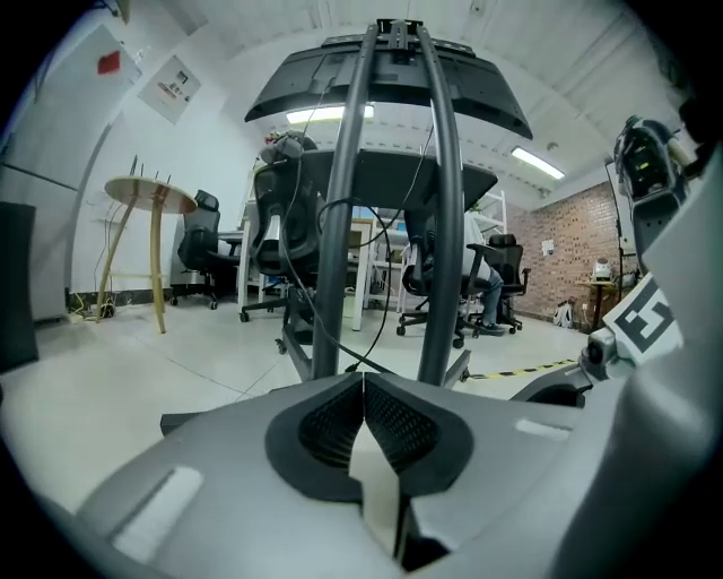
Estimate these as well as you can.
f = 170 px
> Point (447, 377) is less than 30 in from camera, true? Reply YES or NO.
YES.
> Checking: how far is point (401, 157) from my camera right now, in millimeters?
Approximately 298 mm.
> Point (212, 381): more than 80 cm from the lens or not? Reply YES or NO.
NO.
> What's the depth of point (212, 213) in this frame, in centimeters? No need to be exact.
Approximately 135 cm.
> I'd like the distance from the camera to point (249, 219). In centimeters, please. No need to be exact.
Approximately 100 cm.
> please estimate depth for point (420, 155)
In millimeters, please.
Approximately 289 mm.
